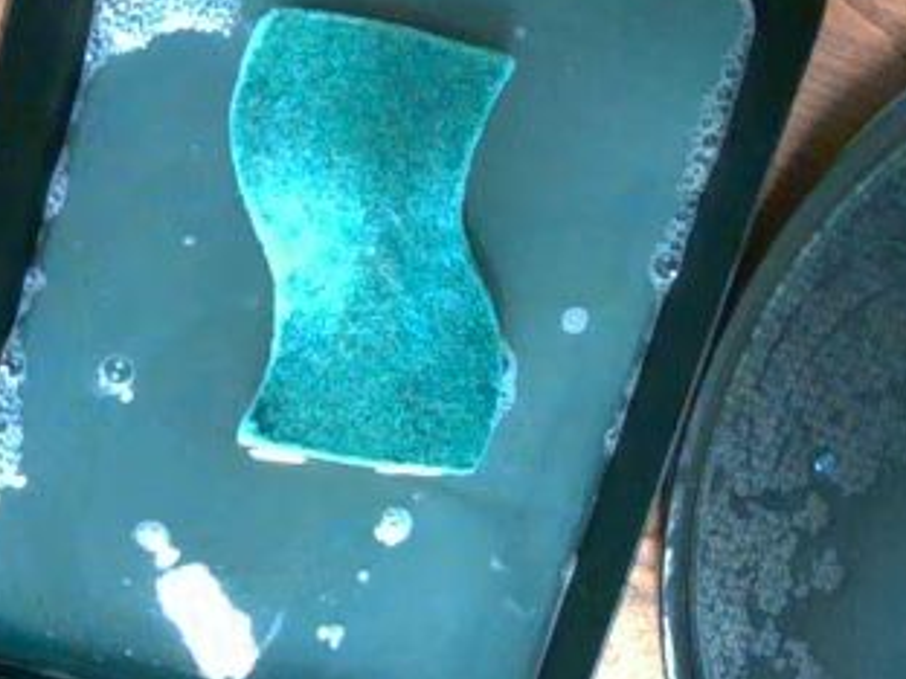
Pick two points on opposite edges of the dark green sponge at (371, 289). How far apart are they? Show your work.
True span ≈ 11.7 cm
Endpoints: (371, 21), (371, 465)
Span in the image = 465 − 21 = 444 px
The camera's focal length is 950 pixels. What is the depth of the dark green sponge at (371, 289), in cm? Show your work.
Depth = focal length × true span / span in the image = 950 × 11.7 / 444 = 25.0 cm
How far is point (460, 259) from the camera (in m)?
0.258
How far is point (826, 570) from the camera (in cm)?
30.7
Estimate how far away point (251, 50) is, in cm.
24.6
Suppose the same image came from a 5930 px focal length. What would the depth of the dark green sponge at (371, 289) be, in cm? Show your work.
Depth = focal length × true span / span in the image = 5930 × 11.7 / 444 = 156.3 cm
